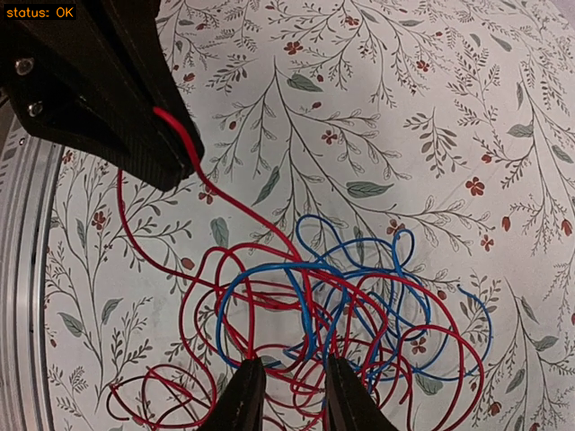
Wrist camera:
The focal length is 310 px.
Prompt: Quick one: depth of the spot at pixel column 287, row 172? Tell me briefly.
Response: Somewhere near 0.227 m.

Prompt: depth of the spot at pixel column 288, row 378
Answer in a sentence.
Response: That's 0.183 m.

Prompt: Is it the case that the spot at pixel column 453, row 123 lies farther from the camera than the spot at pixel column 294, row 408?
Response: yep

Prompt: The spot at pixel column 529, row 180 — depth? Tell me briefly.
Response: Looks like 0.209 m.

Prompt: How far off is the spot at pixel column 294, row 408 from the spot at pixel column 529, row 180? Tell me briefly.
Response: Looks like 0.262 m.

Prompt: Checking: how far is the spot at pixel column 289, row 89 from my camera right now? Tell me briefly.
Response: Depth: 0.250 m.

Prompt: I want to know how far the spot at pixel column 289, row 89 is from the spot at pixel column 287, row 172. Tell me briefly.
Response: Around 0.080 m, point to point.

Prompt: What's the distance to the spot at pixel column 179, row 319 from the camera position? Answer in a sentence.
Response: The camera is 0.200 m from the spot at pixel column 179, row 319.

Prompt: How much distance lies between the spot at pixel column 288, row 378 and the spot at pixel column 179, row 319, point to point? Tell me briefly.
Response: Best guess: 0.087 m.

